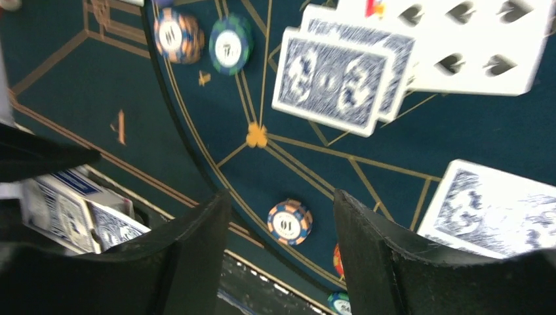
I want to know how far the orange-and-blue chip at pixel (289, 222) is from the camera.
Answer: Maybe 10.2 inches.
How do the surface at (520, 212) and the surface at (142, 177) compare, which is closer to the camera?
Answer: The surface at (520, 212) is nearer the lens.
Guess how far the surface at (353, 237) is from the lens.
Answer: That's 3.9 inches.
